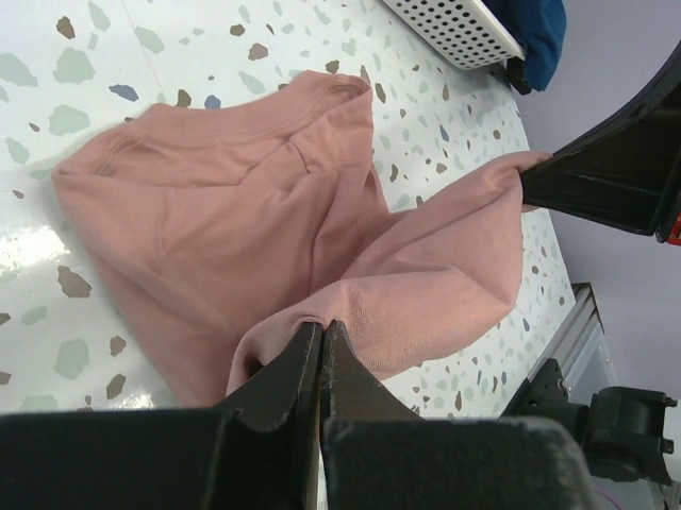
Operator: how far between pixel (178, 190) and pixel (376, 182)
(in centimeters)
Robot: Approx. 16.8 cm.
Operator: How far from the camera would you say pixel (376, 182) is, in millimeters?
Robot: Approx. 362 mm.
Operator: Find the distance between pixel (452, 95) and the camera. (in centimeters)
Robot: Approx. 49.5 cm.
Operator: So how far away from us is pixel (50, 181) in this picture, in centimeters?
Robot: Approx. 22.3 cm.
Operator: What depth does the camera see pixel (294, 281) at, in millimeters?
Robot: Approx. 306 mm.
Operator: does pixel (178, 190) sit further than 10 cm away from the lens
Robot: Yes.
